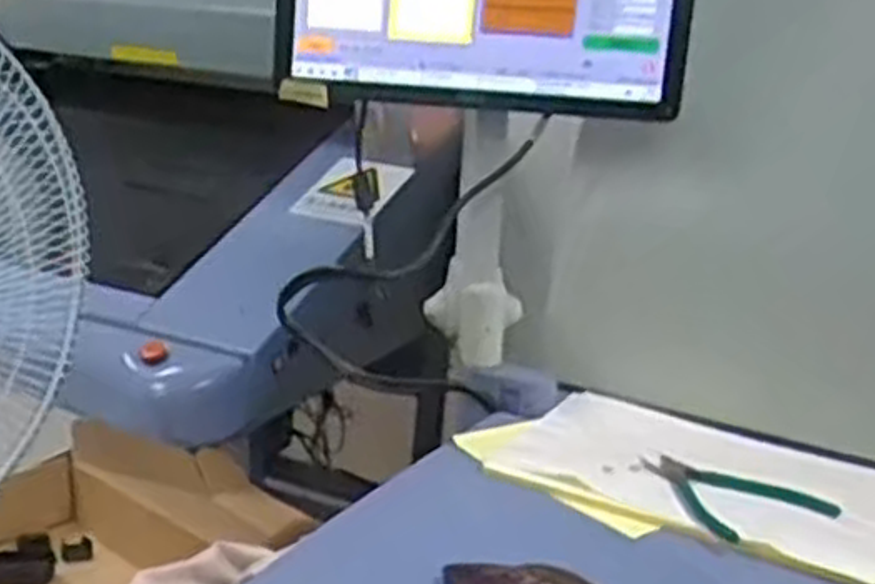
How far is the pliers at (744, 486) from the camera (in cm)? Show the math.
Edge pixels: (639, 464), (840, 516)
Real size across the line of sight ≈ 16.8 cm
Size in the image = √((840 - 639)² + (516 - 464)²) = 208 px
Focal length ≈ 1120 px
Distance = focal length · real size / size in the image = 1120 · 16.8 / 208 = 90.5 cm
